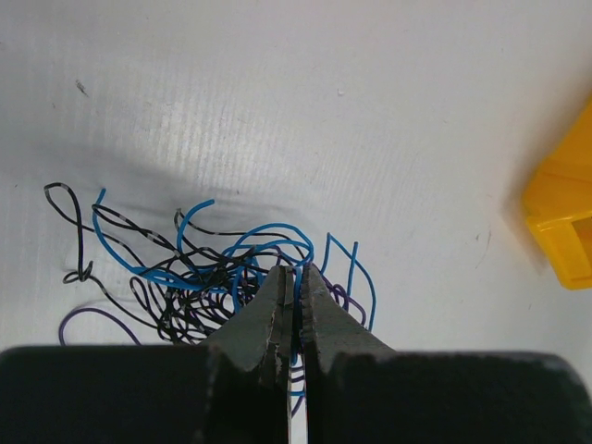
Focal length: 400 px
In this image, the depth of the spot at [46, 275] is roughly 8.0in.
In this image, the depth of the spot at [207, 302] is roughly 8.6in.
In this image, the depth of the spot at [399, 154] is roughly 11.0in.
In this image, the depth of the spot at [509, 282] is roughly 15.2in.
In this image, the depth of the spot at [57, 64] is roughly 7.1in.
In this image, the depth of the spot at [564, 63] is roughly 12.9in.
